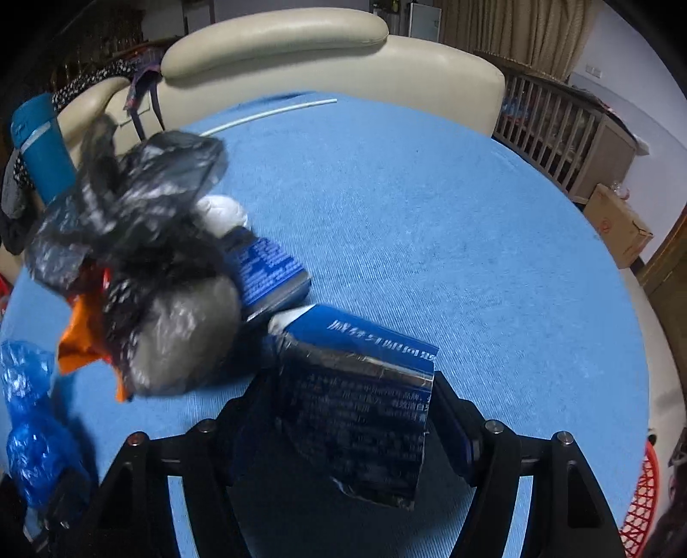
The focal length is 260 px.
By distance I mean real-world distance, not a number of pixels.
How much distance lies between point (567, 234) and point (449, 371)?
0.228 m

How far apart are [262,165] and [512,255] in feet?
0.854

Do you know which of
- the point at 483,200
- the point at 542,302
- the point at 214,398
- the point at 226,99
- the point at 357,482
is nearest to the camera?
the point at 357,482

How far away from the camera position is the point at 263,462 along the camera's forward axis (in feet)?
0.329

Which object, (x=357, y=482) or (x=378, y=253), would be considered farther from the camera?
(x=378, y=253)

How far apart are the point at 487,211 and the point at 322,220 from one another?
152 millimetres

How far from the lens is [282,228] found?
0.613 feet

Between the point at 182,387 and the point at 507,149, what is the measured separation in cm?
51.0

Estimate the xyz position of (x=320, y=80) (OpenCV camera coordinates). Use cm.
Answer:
(-5.8, -49.2, 43.2)

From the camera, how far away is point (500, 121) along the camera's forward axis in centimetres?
150.2

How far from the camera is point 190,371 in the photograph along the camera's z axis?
0.227 ft

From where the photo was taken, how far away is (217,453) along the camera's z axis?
0.203 feet

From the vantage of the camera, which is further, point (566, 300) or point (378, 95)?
point (378, 95)

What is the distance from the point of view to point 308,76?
419 millimetres

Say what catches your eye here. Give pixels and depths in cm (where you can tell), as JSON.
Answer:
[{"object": "torn blue-and-silver foil packet", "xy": [361, 408], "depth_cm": 8.4}, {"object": "red basket", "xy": [640, 494]}, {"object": "orange wrapper", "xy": [82, 339]}, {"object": "blue bag", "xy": [30, 408]}, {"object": "black bag", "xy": [142, 241]}]

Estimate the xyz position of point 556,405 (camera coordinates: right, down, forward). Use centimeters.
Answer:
(12.3, 6.1, 11.0)

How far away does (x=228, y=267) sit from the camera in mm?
89

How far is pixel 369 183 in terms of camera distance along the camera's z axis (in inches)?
8.88
